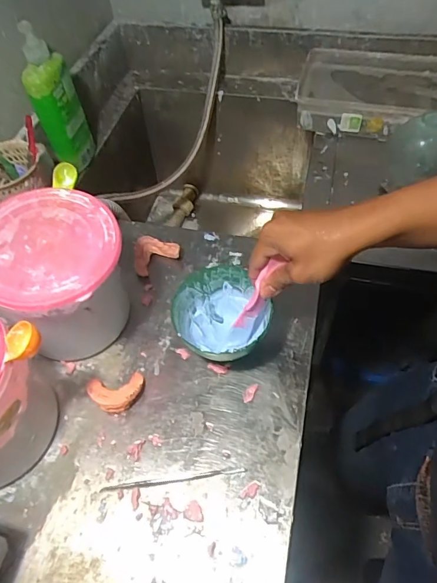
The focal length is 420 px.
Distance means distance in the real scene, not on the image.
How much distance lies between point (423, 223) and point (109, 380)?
401 millimetres

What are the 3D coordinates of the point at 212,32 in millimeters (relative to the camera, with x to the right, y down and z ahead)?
(-13, -530, 864)

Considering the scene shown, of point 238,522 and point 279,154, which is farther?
point 279,154

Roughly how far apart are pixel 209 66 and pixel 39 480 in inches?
33.27

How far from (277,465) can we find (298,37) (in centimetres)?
80.7

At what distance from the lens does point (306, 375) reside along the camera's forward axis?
1.722 feet

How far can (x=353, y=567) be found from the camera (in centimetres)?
106.2

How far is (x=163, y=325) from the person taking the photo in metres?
0.581

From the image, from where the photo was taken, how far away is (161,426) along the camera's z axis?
0.503m

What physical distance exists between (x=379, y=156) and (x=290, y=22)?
13.51 inches

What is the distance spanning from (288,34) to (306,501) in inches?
44.18

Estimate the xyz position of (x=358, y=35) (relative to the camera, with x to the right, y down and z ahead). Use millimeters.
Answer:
(274, -498, 824)

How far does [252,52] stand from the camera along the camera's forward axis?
886mm

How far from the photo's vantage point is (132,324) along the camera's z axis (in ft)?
1.927

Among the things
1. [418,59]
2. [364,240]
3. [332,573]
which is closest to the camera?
[364,240]

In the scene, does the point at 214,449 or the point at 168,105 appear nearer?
the point at 214,449

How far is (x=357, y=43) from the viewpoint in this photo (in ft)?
2.711

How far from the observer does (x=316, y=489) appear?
114.8cm

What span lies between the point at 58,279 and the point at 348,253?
29.1cm

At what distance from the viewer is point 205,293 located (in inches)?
21.65

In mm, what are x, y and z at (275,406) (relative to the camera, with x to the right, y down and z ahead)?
(69, 138, 507)

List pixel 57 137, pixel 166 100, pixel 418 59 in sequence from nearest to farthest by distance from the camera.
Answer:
pixel 57 137
pixel 418 59
pixel 166 100
